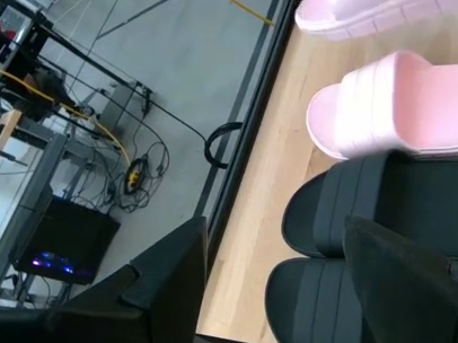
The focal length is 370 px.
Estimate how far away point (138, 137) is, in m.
2.799
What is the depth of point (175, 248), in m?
0.082
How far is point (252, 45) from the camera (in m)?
2.258
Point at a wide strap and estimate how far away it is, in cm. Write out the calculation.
Position in the image: (352, 181)
Edges: (334, 256), (358, 158)
Apparent size = sqrt((358 - 334)**2 + (256 - 158)**2) = 101 px
True size ~ 8.5 cm
Distance from the camera = focal length * true size / apparent size = 370 * 8.5 / 101 = 31.1 cm
